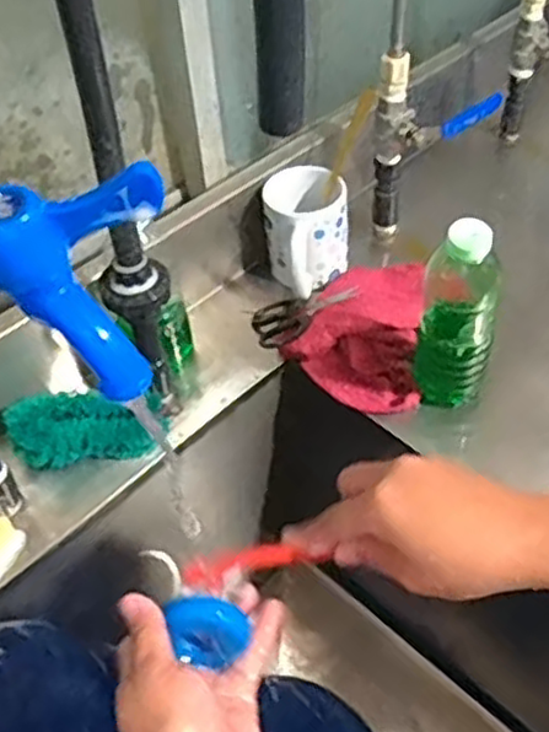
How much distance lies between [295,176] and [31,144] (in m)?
0.244

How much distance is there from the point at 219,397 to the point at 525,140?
0.520 metres

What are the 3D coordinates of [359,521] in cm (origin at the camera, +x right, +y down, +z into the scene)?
(4.9, 8.3, 44.4)

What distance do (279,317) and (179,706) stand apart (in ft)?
1.370

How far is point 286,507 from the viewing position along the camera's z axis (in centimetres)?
99.8

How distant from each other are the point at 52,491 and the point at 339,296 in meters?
0.298

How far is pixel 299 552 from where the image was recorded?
0.483 meters

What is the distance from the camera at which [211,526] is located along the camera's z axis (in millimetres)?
807

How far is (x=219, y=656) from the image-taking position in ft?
1.541

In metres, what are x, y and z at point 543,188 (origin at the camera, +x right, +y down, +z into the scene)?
(0.352, -0.233, 1.002)

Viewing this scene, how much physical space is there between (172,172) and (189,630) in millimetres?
544

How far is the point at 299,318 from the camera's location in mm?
748

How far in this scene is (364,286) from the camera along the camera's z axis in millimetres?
791

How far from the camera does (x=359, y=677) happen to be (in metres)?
0.906

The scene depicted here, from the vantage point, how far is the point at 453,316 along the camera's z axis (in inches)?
23.97

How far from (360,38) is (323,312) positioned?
1.297 feet

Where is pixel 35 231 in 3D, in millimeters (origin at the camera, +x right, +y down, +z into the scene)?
(-80, -47, 282)

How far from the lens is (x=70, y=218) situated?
0.284 metres
